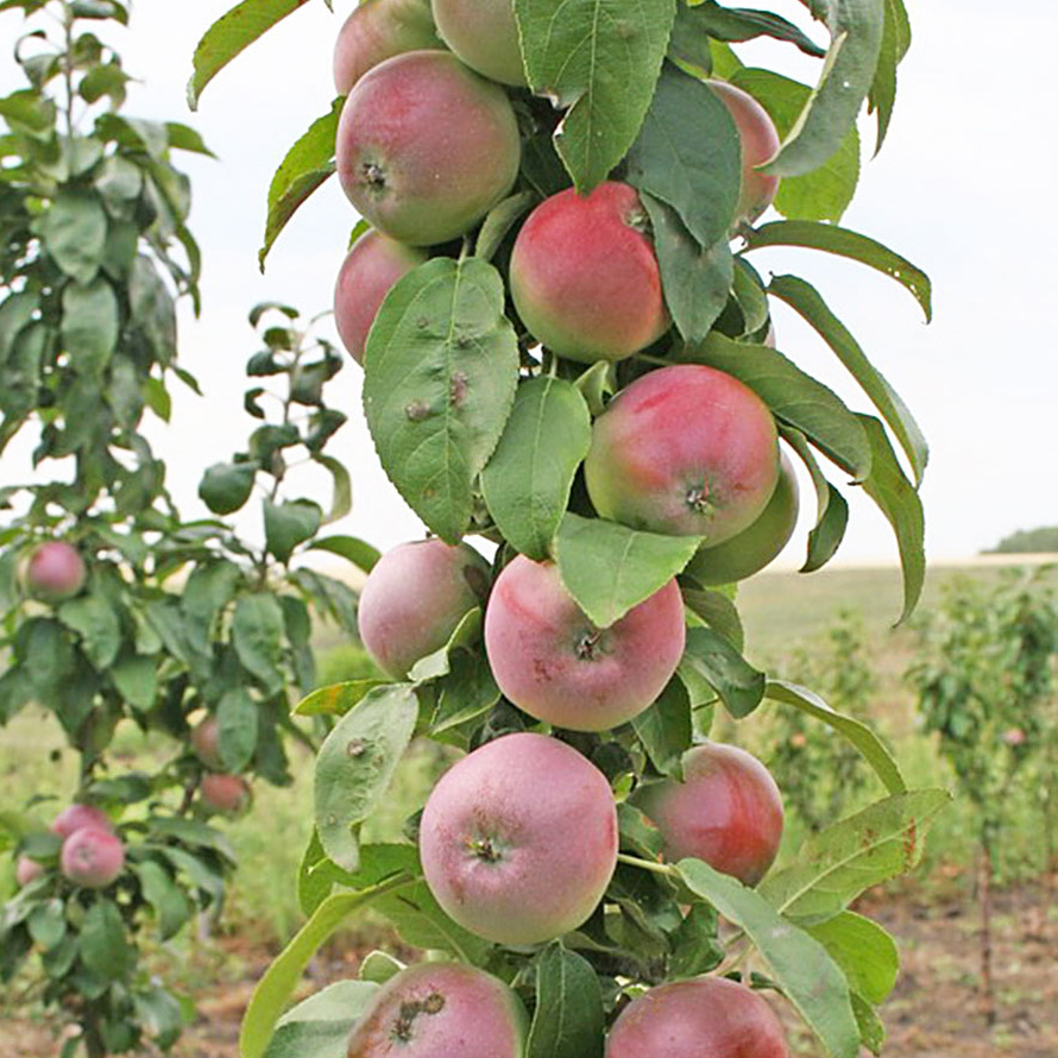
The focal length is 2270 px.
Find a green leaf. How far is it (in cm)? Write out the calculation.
Pixel: (440, 385)
Endpoints: (433, 530), (447, 259)
Span in the image = sqrt((447 - 433)^2 + (530 - 259)^2) = 271 px
True span ≈ 9.6 cm
Distance from the camera = focal length * true span / span in the image = 2270 * 9.6 / 271 = 80.4 cm
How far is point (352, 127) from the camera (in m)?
0.837
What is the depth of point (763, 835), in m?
0.865
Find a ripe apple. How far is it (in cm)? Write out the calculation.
Pixel: (521, 838)
Endpoints: (492, 940), (547, 736)
Span in the image = sqrt((547 - 492)^2 + (940 - 736)^2) = 211 px
True span ≈ 7.2 cm
Distance from the camera = focal length * true span / span in the image = 2270 * 7.2 / 211 = 77.5 cm
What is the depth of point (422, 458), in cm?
79.5
